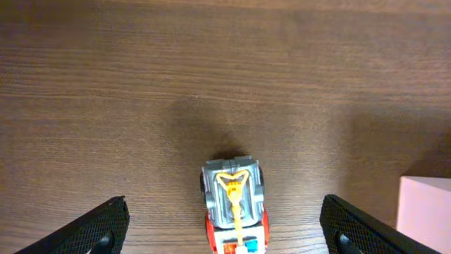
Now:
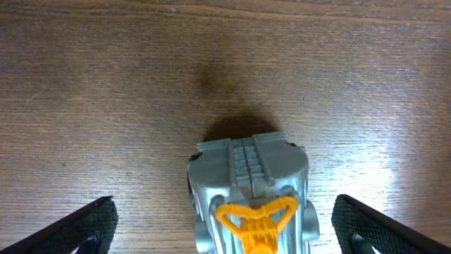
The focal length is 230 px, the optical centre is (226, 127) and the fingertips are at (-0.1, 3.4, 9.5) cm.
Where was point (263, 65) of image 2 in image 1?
[241, 124]
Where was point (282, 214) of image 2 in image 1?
[243, 177]
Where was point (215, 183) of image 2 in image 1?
[216, 169]
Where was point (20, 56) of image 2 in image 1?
[116, 117]
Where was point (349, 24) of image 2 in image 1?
[283, 105]
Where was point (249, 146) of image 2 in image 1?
[232, 160]
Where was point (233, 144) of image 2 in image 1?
[224, 161]
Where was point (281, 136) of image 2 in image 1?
[248, 157]
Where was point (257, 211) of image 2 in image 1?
[233, 176]
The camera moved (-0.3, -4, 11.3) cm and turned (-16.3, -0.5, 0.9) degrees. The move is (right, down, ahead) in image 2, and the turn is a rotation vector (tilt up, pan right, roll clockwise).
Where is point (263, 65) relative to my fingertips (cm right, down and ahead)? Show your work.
Match in image 1: (241, 124)
Lens distortion: small
With the camera's turn undone = (241, 124) rotated by (16.3, 0.5, -0.9) degrees = (243, 56)
Parallax in x = 243 - 263 = -20 px
Pixels from centre = 243 - 226 = 17 px
Depth = (focal length * move right - pixels from centre * move ahead) / parallax = (230 * (-0.3) - 17 * 11.3) / (-20) = (-69 - 192.1) / (-20) = -261.1 / (-20) = 13.1 cm
Right of the camera = (x - centre x) * depth / focal length = (263 - 226) * 13.1 / 230 = 2.1 cm
Down from the camera = (y - centre y) * depth / focal length = (65 - 127) * 13.1 / 230 = -3.5 cm
Offset = (right, down, depth) - fingertips = (2.1, -3.5, 13.1) - (-0.1, 3.4, 9.5) = (2.2, -6.9, 3.6) cm
Between the fingers? no
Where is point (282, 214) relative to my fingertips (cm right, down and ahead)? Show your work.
Match in image 1: (243, 177)
Lens distortion: small
With the camera's turn undone = (243, 177) rotated by (16.3, 0.5, -0.9) degrees = (245, 111)
Parallax in y = 111 - 214 = -103 px
Pixels from centre = 111 - 127 = -16 px
Depth = (focal length * move down - pixels from centre * move ahead) / parallax = (230 * (-4) - (-16) * 11.3) / (-103) = (-920 - (-180.8)) / (-103) = -739.2 / (-103) = 7.2 cm
Right of the camera = (x - centre x) * depth / focal length = (282 - 226) * 7.2 / 230 = 1.8 cm
Down from the camera = (y - centre y) * depth / focal length = (214 - 127) * 7.2 / 230 = 2.7 cm
Offset = (right, down, depth) - fingertips = (1.8, 2.7, 7.2) - (-0.1, 3.4, 9.5) = (1.9, -0.7, -2.3) cm
Between the fingers? maybe
